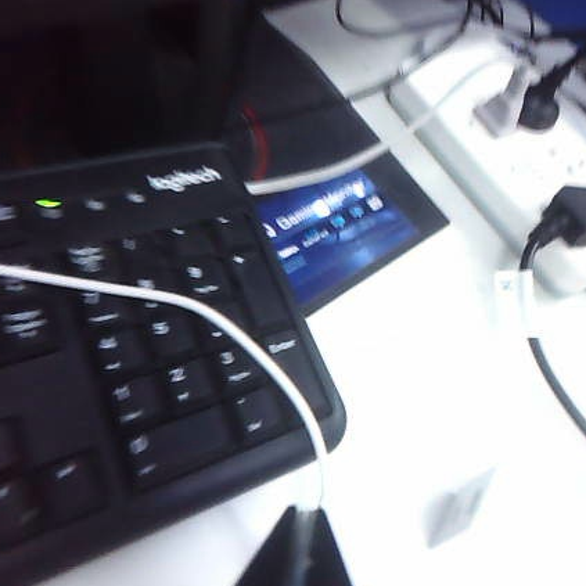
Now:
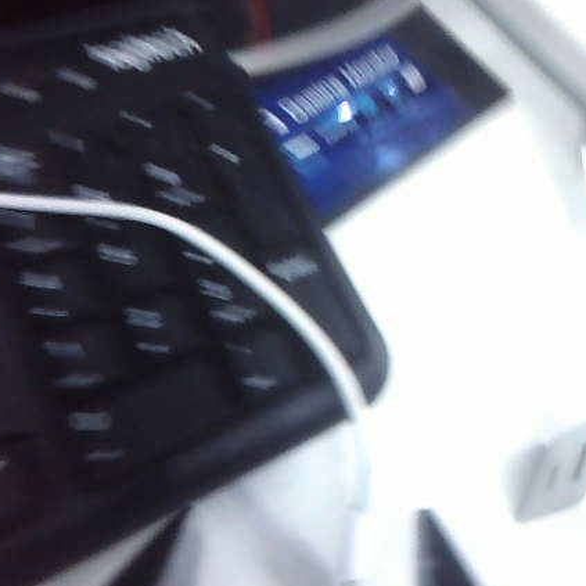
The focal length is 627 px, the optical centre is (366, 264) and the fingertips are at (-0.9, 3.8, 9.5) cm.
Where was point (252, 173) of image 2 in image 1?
[254, 273]
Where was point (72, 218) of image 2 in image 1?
[124, 298]
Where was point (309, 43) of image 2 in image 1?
[299, 174]
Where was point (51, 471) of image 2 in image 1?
[111, 477]
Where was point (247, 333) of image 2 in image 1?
[247, 389]
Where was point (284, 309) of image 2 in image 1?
[274, 374]
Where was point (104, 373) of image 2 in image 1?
[145, 410]
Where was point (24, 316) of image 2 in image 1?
[92, 366]
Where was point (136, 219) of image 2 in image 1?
[169, 301]
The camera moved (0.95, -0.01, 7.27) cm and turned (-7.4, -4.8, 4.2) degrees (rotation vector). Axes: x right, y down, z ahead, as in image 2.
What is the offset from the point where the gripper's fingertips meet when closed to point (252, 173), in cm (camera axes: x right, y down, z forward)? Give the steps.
Same point in image 1: (254, 273)
Lens distortion: small
Corrected for the turn = (254, 273) rotated by (7.4, 4.8, -4.2) degrees = (305, 198)
Shift in x = 305 - 252 = 53 px
Pixels from centre = 305 - 366 = -61 px
Depth = (focal length * move right - pixels from centre * move ahead) / shift = (627 * 0.95 - (-61) * 7.27) / 53 = (595.65 - (-443.47)) / 53 = 1039.12 / 53 = 19.6 cm
Right of the camera = (x - centre x) * depth / focal length = (252 - 366) * 19.6 / 627 = -3.6 cm
Down from the camera = (y - centre y) * depth / focal length = (173 - 264) * 19.6 / 627 = -2.8 cm
Offset = (right, down, depth) - fingertips = (-3.6, -2.8, 19.6) - (-0.9, 3.8, 9.5) = (-2.7, -6.6, 10.1) cm
If I closed now, would that point be between the fingertips? no
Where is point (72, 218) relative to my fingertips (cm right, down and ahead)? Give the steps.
Same point in image 1: (124, 298)
Lens distortion: small
Corrected for the turn = (124, 298) rotated by (7.4, 4.8, -4.2) degrees = (183, 232)
Shift in x = 183 - 72 = 111 px
Pixels from centre = 183 - 366 = -183 px
Depth = (focal length * move right - pixels from centre * move ahead) / shift = (627 * 0.95 - (-183) * 7.27) / 111 = (595.65 - (-1330.41)) / 111 = 1926.06 / 111 = 17.4 cm
Right of the camera = (x - centre x) * depth / focal length = (72 - 366) * 17.4 / 627 = -8.2 cm
Down from the camera = (y - centre y) * depth / focal length = (218 - 264) * 17.4 / 627 = -1.3 cm
Offset = (right, down, depth) - fingertips = (-8.2, -1.3, 17.4) - (-0.9, 3.8, 9.5) = (-7.3, -5.1, 7.9) cm
If I closed now, would that point be between the fingertips? no
